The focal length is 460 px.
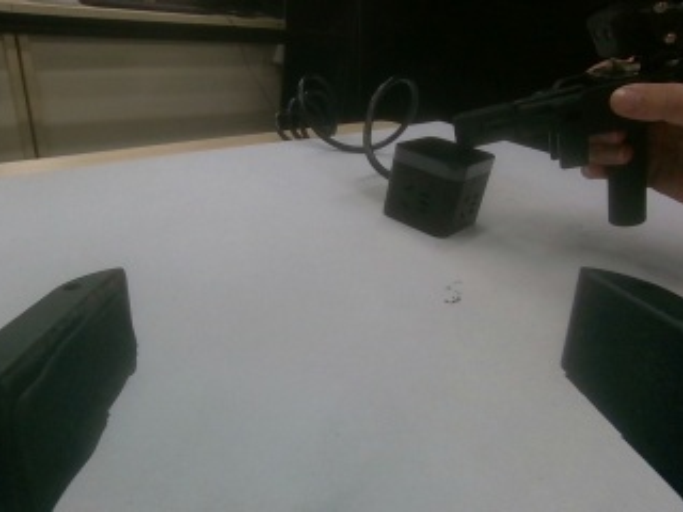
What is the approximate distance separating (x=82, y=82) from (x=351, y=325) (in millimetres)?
1403

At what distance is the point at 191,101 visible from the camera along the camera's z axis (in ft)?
5.103

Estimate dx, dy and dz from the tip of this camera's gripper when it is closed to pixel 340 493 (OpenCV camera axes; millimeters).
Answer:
(0, 74, 45)

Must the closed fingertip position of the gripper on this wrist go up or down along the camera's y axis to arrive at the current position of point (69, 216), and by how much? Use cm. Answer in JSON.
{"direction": "up", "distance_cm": 3.4}

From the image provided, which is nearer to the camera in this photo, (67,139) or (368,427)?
(368,427)

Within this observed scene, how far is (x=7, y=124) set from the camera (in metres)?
1.192

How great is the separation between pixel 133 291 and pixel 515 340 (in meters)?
0.205

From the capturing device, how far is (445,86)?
43.27 inches

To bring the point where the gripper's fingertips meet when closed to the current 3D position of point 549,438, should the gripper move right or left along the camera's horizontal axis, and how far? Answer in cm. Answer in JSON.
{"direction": "right", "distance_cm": 8.6}

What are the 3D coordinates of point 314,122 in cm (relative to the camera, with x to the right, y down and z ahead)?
(-3.2, -15.5, 53.7)

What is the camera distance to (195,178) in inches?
15.31

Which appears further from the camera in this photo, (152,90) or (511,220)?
(152,90)

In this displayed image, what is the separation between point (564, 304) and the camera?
0.296m

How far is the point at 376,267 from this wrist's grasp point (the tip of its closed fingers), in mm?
189

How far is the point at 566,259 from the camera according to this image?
13.96 inches

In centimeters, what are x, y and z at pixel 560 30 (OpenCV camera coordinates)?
(40.1, -41.6, 88.9)

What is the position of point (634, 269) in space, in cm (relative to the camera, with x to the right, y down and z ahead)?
(21.2, 1.0, 35.4)

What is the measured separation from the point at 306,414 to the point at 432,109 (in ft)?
3.487

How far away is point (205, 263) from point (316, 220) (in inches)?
4.03

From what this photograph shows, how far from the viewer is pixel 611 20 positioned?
0.318m

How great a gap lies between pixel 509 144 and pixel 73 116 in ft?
4.073

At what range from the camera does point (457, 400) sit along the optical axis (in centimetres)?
20.8

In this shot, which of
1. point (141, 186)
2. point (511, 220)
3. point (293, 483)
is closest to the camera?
point (293, 483)

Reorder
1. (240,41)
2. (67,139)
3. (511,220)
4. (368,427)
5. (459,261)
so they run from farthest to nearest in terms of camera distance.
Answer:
(240,41), (67,139), (511,220), (459,261), (368,427)

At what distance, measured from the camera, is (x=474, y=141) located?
343 millimetres

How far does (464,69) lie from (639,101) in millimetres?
836

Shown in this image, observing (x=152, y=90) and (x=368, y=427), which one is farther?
(x=152, y=90)
